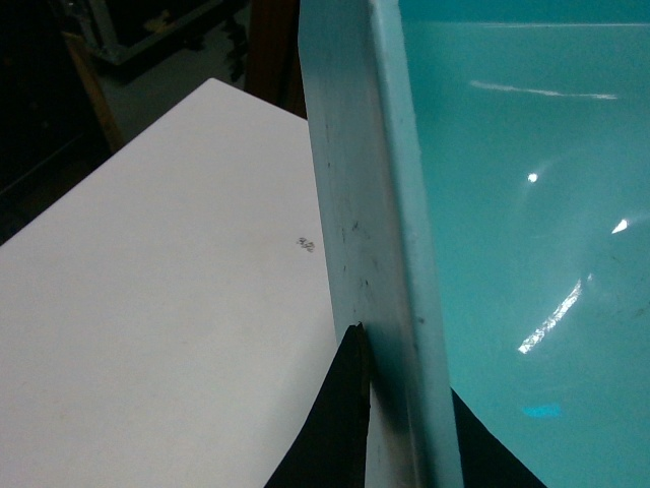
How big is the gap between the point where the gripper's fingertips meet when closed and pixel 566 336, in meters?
0.105

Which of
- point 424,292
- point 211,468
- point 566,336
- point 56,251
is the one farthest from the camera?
point 56,251

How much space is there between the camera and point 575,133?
0.562 feet

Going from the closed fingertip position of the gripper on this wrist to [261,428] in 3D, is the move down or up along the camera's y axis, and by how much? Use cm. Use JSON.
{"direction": "down", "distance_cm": 10.8}

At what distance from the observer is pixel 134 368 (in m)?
0.317

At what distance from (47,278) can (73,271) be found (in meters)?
0.020

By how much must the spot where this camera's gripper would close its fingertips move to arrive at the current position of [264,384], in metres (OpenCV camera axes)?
(-0.064, 0.082, 0.226)

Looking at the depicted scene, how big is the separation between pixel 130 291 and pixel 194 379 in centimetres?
10.0

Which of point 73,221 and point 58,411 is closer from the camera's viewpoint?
point 58,411

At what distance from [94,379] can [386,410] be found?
30.6 cm

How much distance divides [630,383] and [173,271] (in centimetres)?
33.8

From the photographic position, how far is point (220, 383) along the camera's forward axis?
1.056 feet

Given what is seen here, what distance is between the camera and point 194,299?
14.12 inches

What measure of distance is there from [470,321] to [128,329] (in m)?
0.286

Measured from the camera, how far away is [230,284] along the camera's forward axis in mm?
373

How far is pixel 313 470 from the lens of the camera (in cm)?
6.1

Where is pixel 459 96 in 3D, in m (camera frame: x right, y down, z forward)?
(0.048, -0.060, 0.157)

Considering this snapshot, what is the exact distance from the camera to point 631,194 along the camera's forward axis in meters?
0.170

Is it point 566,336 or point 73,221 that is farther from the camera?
point 73,221

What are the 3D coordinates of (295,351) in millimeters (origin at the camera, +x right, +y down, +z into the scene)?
(-33, 82, 346)

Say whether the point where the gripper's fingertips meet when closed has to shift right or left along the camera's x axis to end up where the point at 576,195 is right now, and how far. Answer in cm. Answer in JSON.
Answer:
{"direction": "right", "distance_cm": 9.1}

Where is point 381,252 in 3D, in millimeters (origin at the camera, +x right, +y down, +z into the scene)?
(9, 0, 75)

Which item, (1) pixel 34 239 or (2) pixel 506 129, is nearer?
(2) pixel 506 129

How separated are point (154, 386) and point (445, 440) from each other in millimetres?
304

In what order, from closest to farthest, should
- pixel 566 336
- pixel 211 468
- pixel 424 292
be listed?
pixel 424 292 < pixel 566 336 < pixel 211 468

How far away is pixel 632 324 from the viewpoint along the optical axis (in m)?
0.167

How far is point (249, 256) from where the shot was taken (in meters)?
0.393
